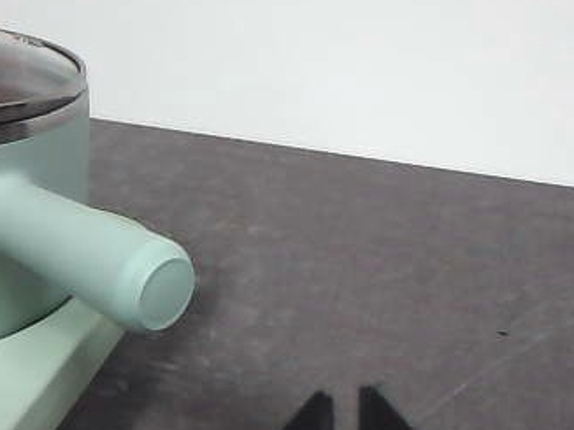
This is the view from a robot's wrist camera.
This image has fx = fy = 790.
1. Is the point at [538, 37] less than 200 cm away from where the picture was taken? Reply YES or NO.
YES
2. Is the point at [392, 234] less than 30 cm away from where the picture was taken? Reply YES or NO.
NO
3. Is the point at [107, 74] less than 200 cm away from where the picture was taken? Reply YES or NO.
YES
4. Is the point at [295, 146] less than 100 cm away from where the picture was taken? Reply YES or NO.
YES
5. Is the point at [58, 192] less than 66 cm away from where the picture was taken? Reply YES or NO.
YES
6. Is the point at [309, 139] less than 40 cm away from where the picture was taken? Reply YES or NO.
NO
